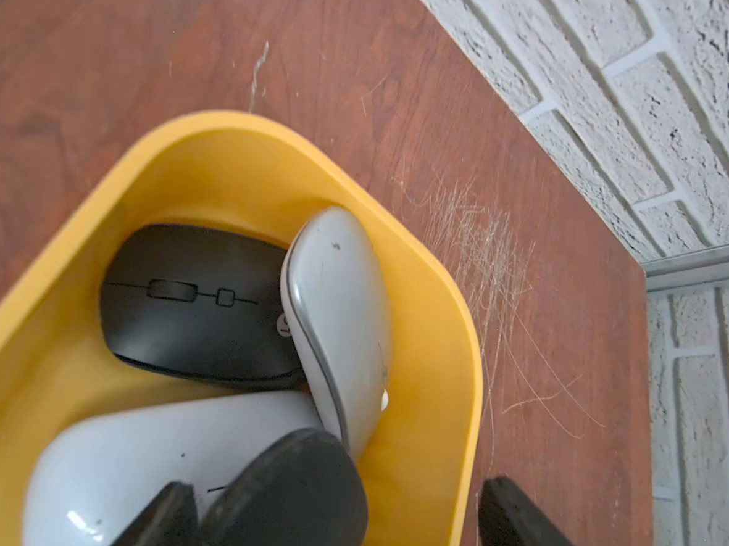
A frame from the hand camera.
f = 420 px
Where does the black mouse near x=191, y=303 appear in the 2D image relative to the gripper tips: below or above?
above
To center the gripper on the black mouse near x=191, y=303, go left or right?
left
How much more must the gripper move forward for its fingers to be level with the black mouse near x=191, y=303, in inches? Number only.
2.8
